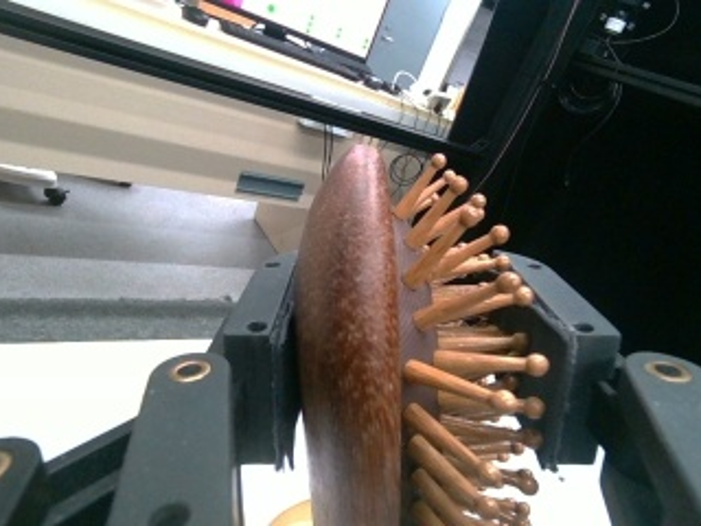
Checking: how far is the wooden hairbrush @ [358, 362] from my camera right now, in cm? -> about 7.2 centimeters
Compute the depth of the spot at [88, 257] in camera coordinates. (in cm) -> about 141.1 centimeters
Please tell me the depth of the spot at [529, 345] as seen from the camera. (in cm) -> about 9.2 centimeters
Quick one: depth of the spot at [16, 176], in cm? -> about 149.9 centimeters
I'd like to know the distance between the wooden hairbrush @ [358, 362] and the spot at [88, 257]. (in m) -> about 1.552 meters
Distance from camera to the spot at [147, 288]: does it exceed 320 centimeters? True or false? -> false
